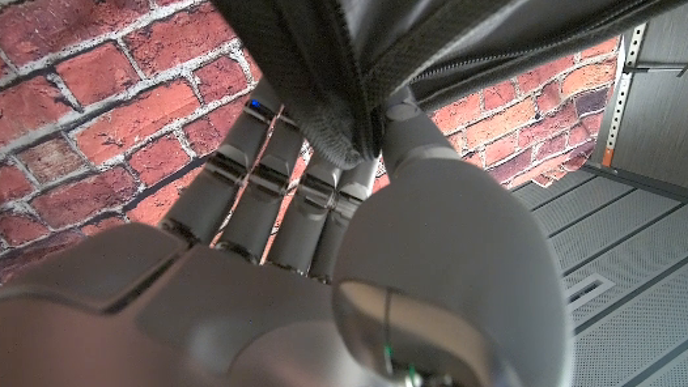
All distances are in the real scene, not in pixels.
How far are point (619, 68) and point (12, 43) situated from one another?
1327 millimetres

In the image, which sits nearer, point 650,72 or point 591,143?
point 591,143

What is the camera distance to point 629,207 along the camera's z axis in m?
1.724

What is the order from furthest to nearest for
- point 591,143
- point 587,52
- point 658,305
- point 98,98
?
point 658,305
point 591,143
point 587,52
point 98,98

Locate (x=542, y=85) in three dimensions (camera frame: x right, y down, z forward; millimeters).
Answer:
(485, -247, 768)

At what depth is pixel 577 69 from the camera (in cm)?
79.4

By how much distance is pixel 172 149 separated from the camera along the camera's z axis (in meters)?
0.477

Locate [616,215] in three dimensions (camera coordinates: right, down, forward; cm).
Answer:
(145.1, 10.8, 169.7)

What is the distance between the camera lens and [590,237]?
5.312 feet

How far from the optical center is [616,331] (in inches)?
48.77

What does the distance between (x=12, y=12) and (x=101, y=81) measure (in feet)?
0.346

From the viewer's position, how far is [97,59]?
384mm

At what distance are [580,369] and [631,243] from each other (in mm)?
745

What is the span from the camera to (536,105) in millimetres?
780

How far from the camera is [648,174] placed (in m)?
1.795

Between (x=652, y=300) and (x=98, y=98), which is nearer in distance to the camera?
(x=98, y=98)

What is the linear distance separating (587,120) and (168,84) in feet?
3.412

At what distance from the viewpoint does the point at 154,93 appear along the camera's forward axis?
43.5cm

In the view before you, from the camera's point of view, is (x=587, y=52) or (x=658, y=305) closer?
(x=587, y=52)

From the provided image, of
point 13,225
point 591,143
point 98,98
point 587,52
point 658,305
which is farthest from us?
point 658,305

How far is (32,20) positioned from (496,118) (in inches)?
34.24

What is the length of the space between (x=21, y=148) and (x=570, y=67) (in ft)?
3.738

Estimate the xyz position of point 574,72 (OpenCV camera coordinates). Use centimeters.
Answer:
(57.9, -28.3, 79.4)
